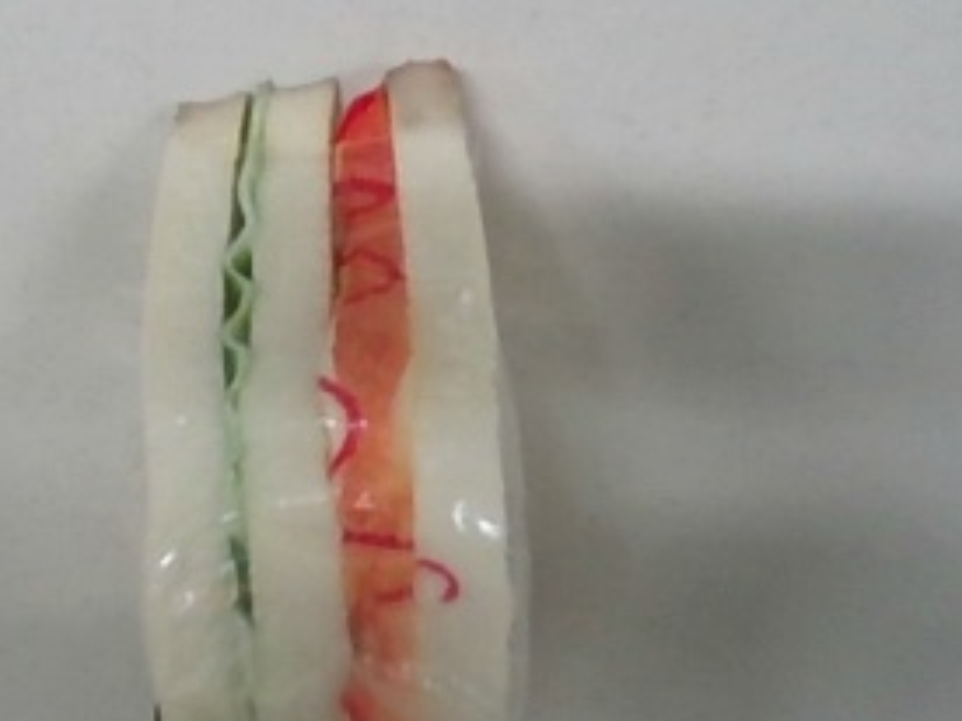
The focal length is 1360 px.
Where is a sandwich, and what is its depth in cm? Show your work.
Location: (334, 607)
Opposite edges: (148, 645), (526, 645)
Span in the image = 526 - 148 = 378 px
True span ≈ 4.4 cm
Depth = focal length · true span / span in the image = 1360 · 4.4 / 378 = 15.8 cm
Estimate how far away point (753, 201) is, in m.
0.224
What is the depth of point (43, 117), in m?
0.223
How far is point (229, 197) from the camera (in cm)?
19.6
